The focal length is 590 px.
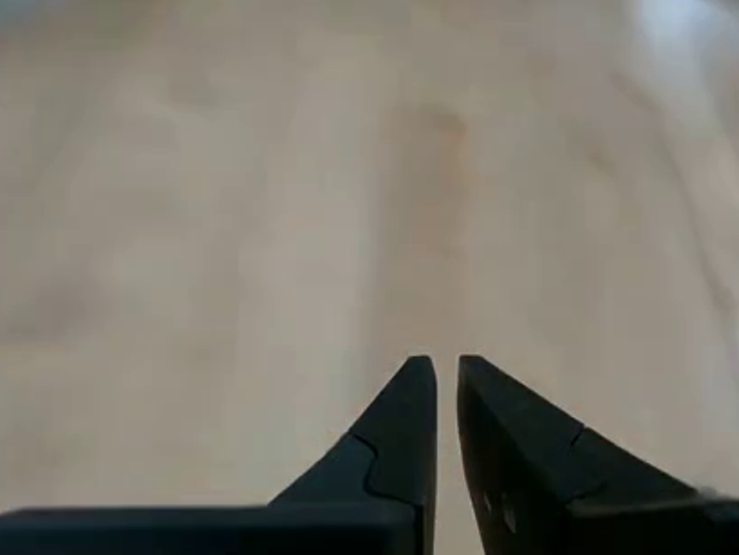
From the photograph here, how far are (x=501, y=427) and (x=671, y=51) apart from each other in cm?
46.2

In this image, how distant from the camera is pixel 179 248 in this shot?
26.1 centimetres

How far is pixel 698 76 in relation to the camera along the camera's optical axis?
42.6 cm

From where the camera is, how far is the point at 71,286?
0.242 m

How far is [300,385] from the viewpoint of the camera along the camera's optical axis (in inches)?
9.38

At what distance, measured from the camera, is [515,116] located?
1.172ft

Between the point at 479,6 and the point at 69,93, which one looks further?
the point at 479,6

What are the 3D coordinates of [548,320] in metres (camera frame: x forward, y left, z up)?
(0.280, -0.086, -0.021)

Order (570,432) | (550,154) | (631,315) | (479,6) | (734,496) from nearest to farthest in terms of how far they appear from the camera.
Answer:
(570,432) → (734,496) → (631,315) → (550,154) → (479,6)

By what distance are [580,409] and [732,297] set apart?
127 millimetres

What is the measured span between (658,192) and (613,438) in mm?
168

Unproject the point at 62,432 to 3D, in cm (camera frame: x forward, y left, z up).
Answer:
(21.1, 10.9, -5.5)

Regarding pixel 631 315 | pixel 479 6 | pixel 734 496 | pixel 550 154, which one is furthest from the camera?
pixel 479 6

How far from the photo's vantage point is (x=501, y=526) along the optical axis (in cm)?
8.0

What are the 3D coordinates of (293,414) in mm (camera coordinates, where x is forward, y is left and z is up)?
(231, 30, -54)

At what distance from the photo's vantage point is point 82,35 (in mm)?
321

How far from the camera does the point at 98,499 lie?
0.202m

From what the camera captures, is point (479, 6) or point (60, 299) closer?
point (60, 299)

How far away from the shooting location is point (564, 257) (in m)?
0.303

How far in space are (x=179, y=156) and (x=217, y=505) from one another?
16.6 centimetres

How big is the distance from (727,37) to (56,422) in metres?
0.544

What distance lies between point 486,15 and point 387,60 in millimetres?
103

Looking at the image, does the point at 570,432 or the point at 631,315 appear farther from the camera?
the point at 631,315
